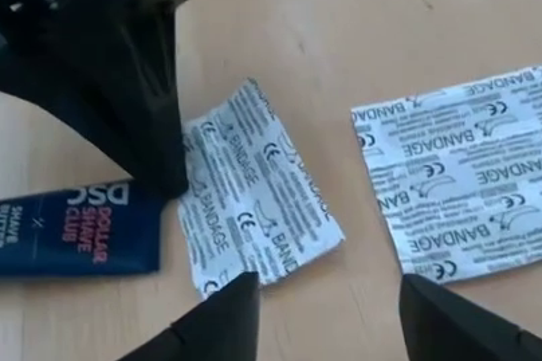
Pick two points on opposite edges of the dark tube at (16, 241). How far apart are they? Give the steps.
Actual size ≈ 3.1 cm
Edges: (14, 199), (18, 277)
Size in the image = √((18 - 14)² + (277 - 199)²) = 78 px
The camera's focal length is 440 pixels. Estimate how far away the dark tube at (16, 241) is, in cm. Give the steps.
Distance from the camera = focal length · actual size / size in the image = 440 · 3.1 / 78 = 17.5 cm
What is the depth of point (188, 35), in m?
0.233
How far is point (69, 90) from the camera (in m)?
0.152
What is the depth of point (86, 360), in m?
0.155
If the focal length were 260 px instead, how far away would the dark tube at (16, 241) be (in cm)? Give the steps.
Distance from the camera = focal length · actual size / size in the image = 260 · 3.1 / 78 = 10.3 cm
